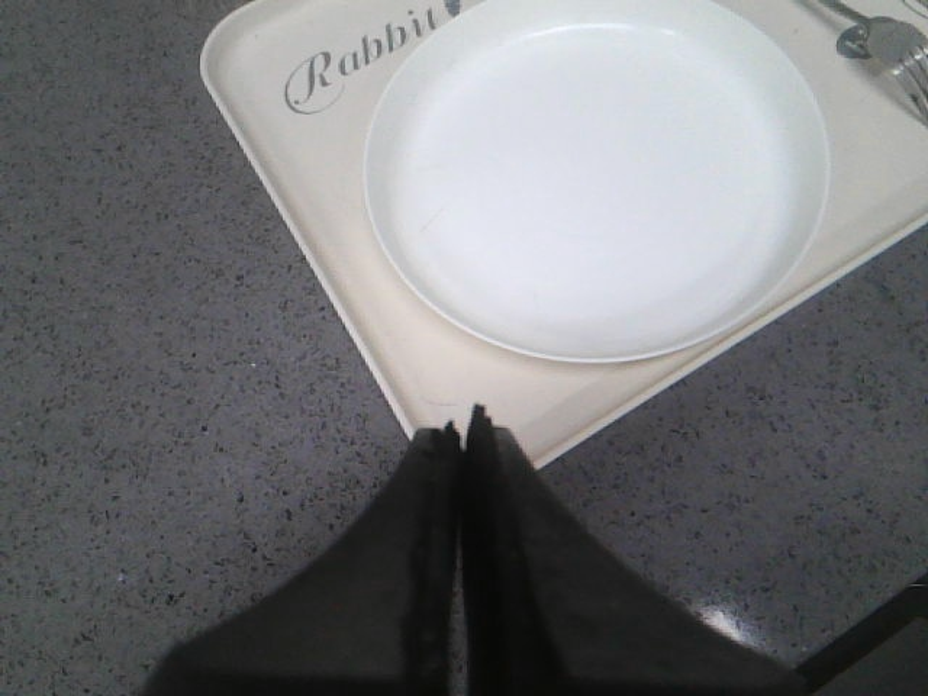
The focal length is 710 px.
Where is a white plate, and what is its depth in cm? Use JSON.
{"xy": [598, 173], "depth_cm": 30.7}
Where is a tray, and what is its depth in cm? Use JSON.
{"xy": [297, 73], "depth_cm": 35.0}
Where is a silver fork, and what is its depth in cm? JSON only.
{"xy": [893, 42], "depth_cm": 30.2}
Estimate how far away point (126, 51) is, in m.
0.371
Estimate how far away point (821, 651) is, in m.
0.228
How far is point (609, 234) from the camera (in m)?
0.295
